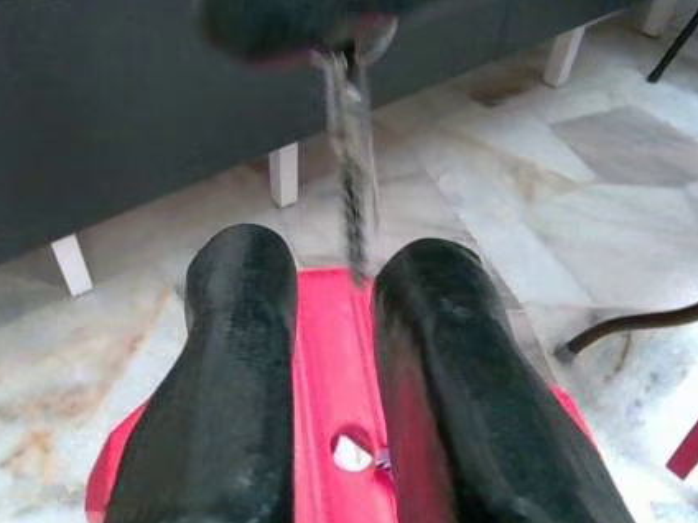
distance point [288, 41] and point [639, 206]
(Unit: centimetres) About 134.1 cm apart.
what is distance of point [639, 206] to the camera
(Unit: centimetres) 131.3 cm from the camera.
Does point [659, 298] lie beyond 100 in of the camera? nope
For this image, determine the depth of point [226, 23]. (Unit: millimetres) Its depth is about 95 mm.
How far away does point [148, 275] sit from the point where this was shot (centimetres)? Estimated at 111.9 cm.
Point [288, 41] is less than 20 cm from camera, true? yep
